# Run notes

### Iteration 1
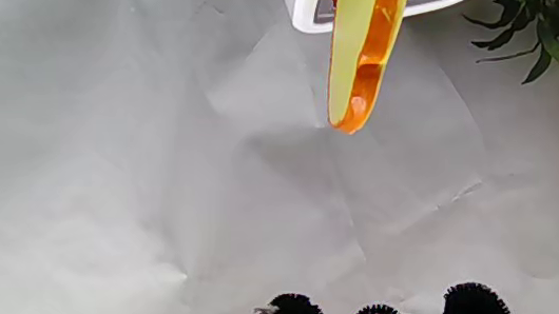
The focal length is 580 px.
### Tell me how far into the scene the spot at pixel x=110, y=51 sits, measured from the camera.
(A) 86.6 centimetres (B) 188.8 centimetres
A

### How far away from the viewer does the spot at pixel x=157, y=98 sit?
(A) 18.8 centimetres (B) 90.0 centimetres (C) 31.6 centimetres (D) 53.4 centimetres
B


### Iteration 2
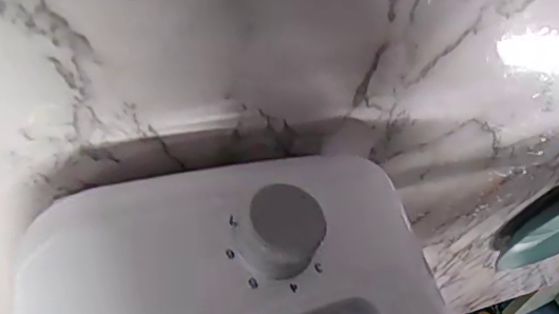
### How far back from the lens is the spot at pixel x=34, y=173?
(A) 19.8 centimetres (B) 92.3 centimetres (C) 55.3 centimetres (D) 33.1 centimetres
A

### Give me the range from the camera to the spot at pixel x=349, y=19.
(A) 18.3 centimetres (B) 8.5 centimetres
A

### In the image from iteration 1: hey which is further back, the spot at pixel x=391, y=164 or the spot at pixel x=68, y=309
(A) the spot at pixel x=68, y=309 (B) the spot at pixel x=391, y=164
B

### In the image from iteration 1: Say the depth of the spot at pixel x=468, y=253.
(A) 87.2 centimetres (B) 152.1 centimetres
A

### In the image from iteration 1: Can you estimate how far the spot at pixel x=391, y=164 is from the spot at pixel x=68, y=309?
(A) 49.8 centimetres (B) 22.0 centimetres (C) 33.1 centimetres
A

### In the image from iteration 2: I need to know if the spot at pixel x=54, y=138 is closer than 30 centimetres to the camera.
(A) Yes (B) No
A

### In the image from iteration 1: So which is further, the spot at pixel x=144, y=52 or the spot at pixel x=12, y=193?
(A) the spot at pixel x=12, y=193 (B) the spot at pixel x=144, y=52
B

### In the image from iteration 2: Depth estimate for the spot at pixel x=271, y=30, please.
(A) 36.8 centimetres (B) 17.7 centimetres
B

